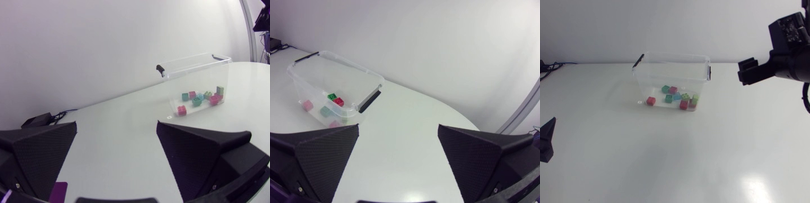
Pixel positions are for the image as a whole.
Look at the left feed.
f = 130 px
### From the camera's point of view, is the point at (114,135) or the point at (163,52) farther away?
The point at (163,52).

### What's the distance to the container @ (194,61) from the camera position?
52.0 cm.

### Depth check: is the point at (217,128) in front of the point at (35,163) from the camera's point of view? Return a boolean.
False

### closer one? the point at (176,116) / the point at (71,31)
The point at (176,116).

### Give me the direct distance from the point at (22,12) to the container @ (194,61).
110.1 cm.

